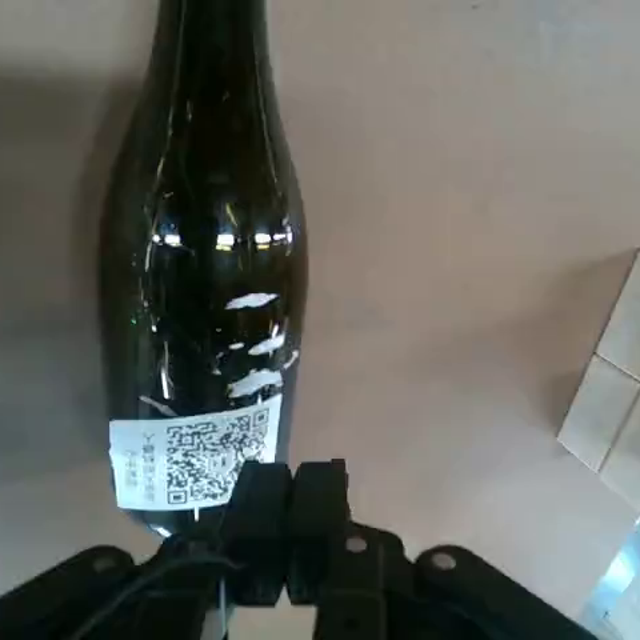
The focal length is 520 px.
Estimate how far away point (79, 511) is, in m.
0.299
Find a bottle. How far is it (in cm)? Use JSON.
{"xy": [203, 226], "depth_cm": 17.6}
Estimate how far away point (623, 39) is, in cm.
30.0
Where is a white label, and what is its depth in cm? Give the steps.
Location: (172, 463)
Edges: (113, 470), (275, 446)
Apparent span = √((275 − 113)² + (470 − 446)²) = 164 px
Actual span ≈ 6.6 cm
Depth = focal length × actual span / apparent span = 520 × 6.6 / 164 = 20.9 cm
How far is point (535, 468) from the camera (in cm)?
51.0
